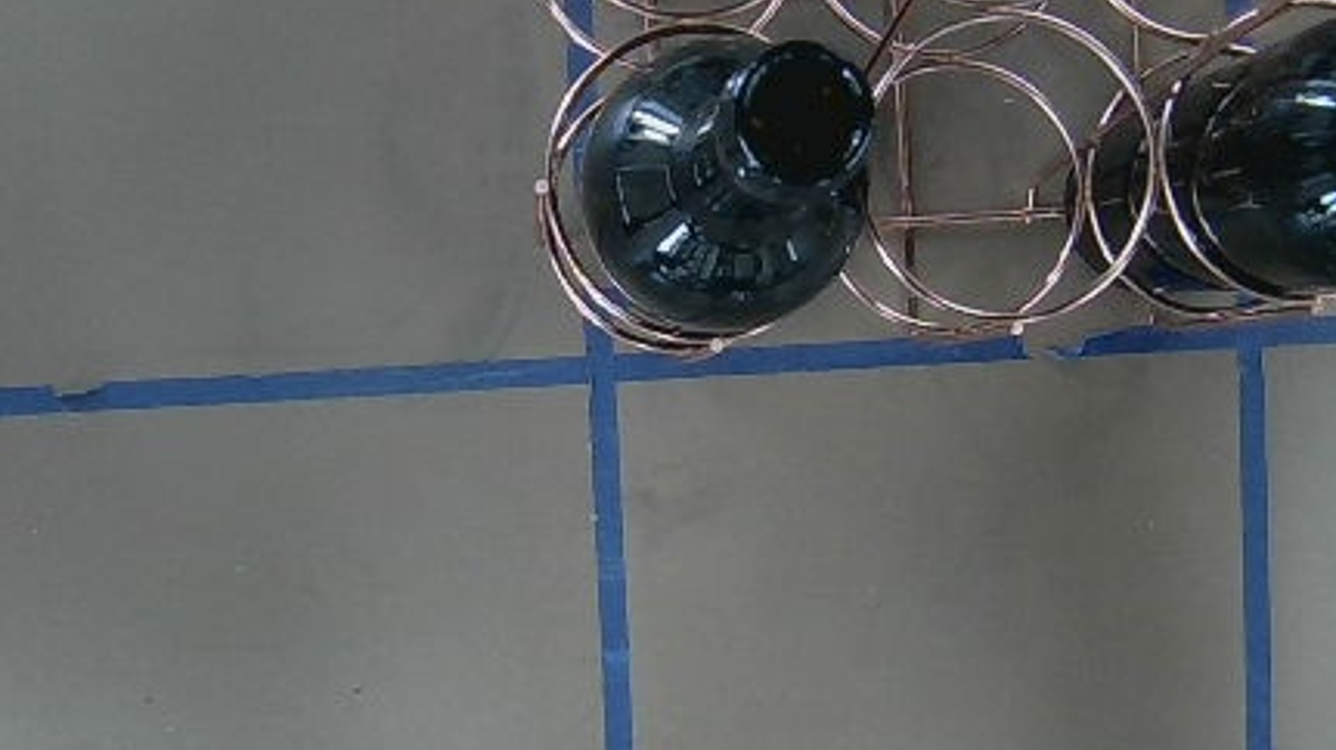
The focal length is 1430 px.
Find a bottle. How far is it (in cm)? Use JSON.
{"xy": [726, 153], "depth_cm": 26.5}
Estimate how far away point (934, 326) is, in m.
0.482
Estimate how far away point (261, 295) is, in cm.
50.3
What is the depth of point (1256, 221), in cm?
38.0
